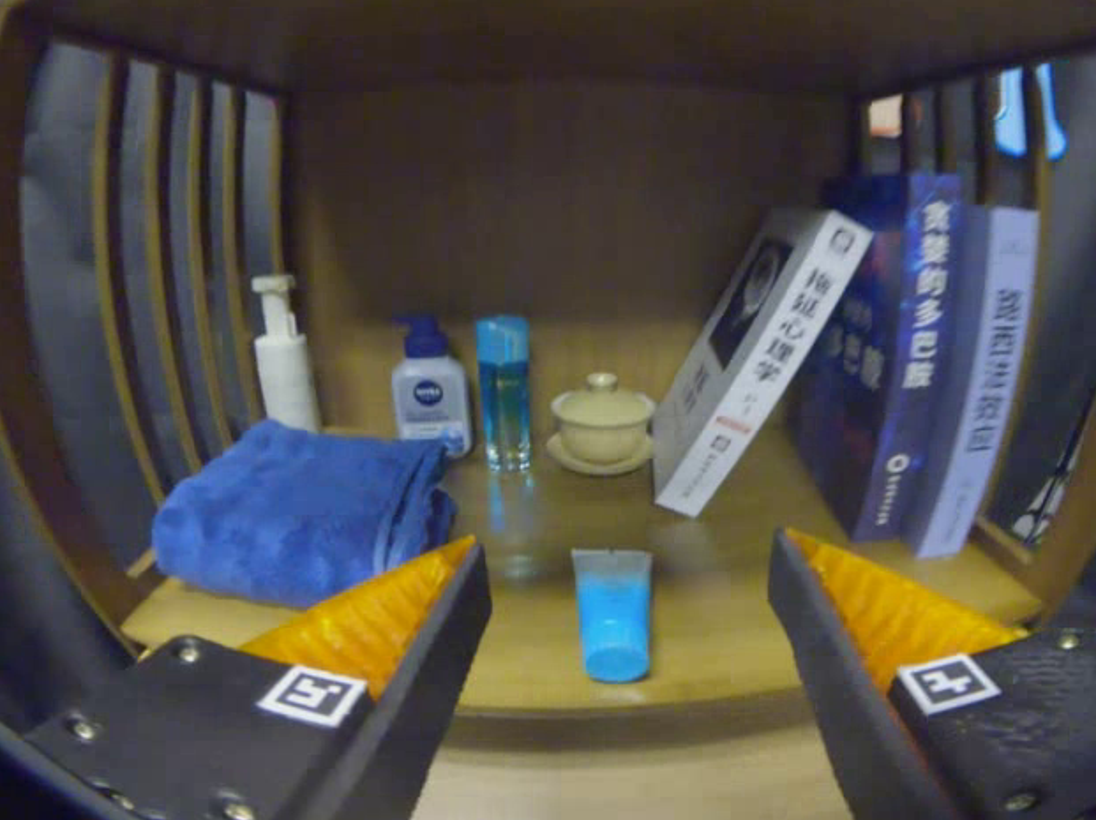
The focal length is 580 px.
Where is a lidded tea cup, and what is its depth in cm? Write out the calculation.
Position in the image: (602, 424)
Opposite edges: (555, 423), (649, 426)
Apparent size = sqrt((649 - 555)**2 + (426 - 423)**2) = 94 px
Actual size ~ 7.0 cm
Distance from the camera = focal length * actual size / apparent size = 580 * 7.0 / 94 = 43.2 cm
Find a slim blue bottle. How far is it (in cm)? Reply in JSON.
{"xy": [503, 388], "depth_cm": 42.6}
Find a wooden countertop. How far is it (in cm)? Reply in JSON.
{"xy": [724, 630], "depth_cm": 26.1}
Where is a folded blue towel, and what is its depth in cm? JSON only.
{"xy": [292, 512], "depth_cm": 26.0}
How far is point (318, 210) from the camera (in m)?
0.46
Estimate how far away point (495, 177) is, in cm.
47.2
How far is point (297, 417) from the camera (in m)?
0.40
